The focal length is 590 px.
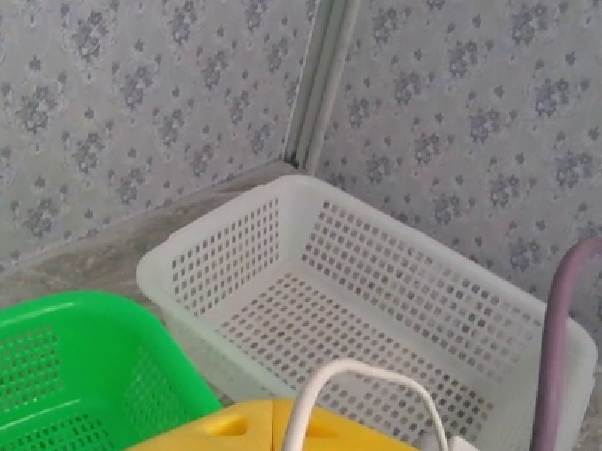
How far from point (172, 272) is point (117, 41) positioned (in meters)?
0.241

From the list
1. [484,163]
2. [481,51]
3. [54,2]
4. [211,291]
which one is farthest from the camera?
[484,163]

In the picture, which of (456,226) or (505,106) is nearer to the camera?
(505,106)

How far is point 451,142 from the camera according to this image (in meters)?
0.777

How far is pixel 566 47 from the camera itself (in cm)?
65.1

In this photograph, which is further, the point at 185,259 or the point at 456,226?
the point at 456,226

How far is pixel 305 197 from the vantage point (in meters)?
0.653

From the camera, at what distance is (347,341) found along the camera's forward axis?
60.8 centimetres

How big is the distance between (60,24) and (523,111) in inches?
20.46

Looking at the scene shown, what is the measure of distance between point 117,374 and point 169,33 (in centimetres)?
35.8

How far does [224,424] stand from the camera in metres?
0.081

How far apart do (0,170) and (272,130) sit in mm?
417

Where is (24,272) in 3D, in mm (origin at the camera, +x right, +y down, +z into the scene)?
(-289, 49, 594)

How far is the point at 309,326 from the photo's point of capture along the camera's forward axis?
613 mm

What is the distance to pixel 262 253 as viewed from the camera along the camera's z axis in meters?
0.639

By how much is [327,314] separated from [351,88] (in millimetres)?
365

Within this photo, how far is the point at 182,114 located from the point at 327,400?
0.373 meters

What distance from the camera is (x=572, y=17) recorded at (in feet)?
2.094

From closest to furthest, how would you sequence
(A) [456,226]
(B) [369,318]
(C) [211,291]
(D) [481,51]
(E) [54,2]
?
(E) [54,2], (C) [211,291], (B) [369,318], (D) [481,51], (A) [456,226]

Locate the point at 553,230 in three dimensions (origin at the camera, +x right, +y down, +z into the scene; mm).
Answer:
(307, 6, 734)

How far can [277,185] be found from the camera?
63.1 cm

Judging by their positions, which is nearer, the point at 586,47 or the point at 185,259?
the point at 185,259

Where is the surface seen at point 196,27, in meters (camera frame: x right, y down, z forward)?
(-0.117, -0.221, 0.644)
